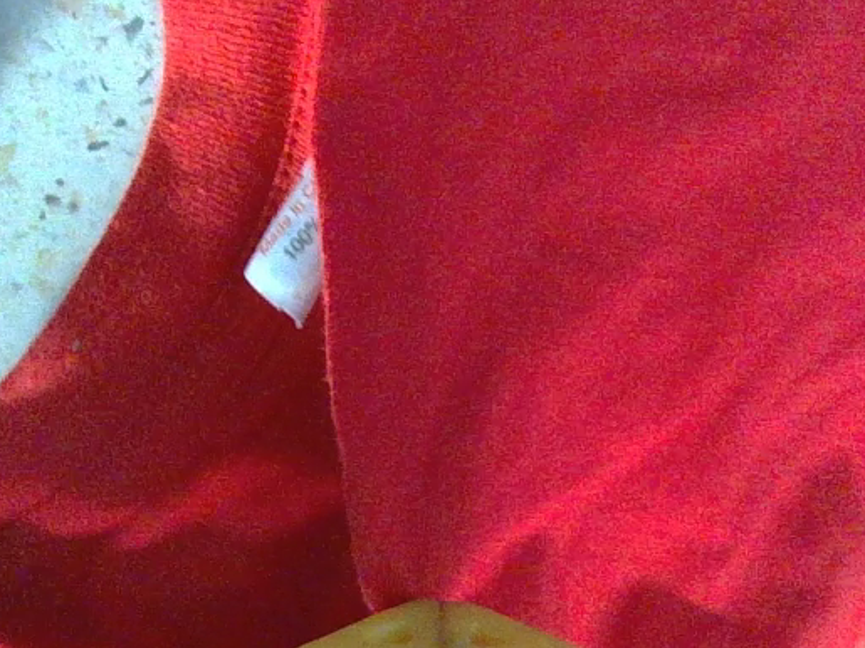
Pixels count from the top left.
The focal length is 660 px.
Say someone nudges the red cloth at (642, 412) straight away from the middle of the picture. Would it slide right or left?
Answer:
right
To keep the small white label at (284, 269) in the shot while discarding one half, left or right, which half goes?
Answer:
right
